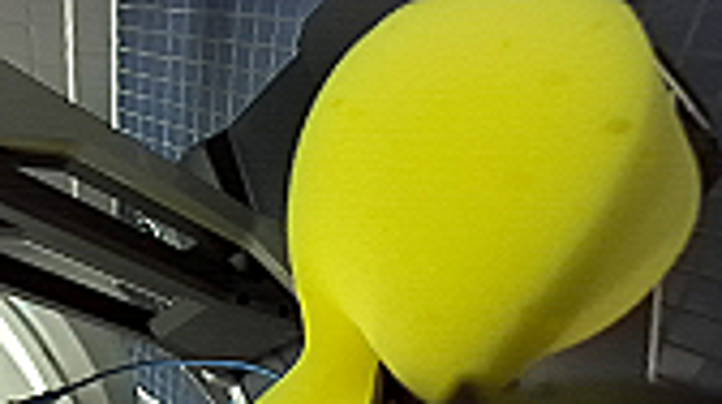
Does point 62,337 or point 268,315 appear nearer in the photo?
point 268,315

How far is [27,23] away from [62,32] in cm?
6.7

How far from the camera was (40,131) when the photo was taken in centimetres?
19.8

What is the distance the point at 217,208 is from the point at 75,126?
92mm

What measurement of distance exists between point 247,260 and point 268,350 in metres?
0.084

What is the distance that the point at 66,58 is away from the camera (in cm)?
92.6

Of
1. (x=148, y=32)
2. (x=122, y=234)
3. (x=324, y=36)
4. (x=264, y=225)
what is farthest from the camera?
(x=148, y=32)

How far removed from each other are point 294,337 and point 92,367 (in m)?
0.422

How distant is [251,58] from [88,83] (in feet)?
1.724

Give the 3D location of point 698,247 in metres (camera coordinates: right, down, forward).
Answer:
(0.447, 0.054, 0.478)

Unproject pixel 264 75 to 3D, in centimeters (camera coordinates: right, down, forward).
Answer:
(-17.6, -26.5, 76.2)

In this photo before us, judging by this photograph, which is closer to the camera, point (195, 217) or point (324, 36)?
point (195, 217)

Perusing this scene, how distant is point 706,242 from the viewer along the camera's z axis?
474mm

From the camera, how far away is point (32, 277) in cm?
23.6

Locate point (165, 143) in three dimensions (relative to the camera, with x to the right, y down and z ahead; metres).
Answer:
(-0.473, -0.157, 0.954)

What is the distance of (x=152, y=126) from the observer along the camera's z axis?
97.0cm

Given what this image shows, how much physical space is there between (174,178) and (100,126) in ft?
0.163

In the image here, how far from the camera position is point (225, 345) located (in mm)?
290

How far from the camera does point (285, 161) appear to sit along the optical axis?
1.565 feet

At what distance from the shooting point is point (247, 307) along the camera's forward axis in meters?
0.251

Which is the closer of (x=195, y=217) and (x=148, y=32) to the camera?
(x=195, y=217)

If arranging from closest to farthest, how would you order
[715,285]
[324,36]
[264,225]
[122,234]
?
[122,234], [264,225], [324,36], [715,285]

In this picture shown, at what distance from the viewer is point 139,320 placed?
0.893 ft
